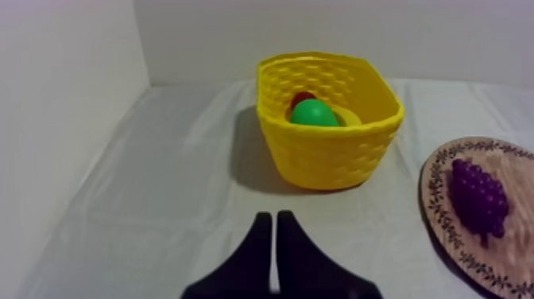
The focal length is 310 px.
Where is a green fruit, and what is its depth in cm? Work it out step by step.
Position in the image: (315, 114)
Endpoints: (293, 110), (333, 113)
Apparent size = sqrt((333 - 293)^2 + (113 - 110)^2) = 40 px
Actual size ≈ 6.2 cm
Distance from the camera = focal length * actual size / apparent size = 310 * 6.2 / 40 = 48.0 cm
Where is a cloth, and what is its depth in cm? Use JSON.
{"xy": [159, 183], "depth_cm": 46.0}
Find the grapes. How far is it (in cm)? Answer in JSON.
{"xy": [479, 195], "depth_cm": 33.1}
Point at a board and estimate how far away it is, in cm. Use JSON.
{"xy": [520, 176], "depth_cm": 38.7}
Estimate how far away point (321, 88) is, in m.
0.549
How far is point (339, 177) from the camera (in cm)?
39.8
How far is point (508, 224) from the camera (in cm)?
32.2
